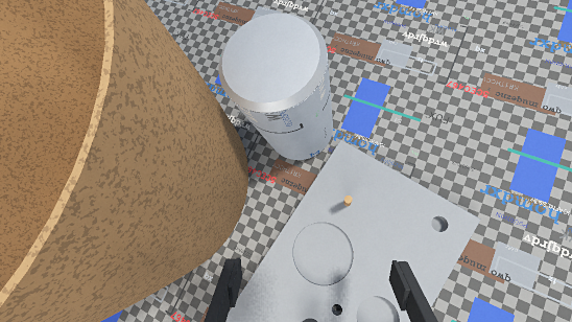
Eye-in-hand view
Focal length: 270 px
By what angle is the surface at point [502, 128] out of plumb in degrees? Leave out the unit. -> 90
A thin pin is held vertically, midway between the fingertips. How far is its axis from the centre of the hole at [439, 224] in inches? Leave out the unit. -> 3.8
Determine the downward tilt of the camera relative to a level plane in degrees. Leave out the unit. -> 72
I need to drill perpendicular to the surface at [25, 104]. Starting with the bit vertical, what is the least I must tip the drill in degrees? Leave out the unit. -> 83
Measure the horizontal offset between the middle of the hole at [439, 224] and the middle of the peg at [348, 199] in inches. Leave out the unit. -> 3.0
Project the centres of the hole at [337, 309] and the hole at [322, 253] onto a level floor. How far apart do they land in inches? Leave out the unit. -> 1.8
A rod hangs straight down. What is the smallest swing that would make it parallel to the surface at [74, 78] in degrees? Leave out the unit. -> 7
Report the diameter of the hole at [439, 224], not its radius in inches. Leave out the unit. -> 0.5
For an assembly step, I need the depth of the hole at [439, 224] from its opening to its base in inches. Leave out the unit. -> 0.3
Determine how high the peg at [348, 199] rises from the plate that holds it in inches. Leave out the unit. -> 1.3
